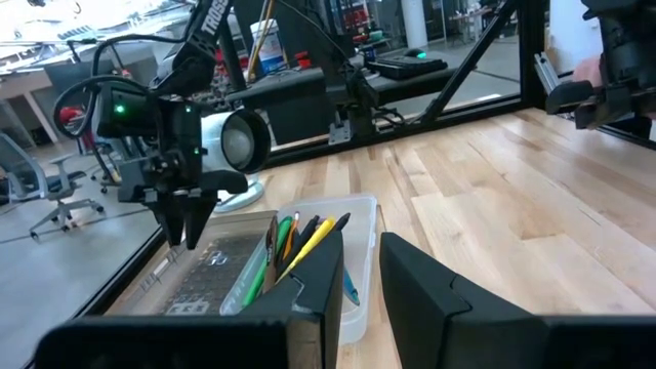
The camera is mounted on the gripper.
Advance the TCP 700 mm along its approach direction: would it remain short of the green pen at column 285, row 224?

no

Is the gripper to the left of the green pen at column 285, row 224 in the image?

no

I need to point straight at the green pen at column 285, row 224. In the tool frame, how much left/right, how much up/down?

left by 67 mm, down by 125 mm

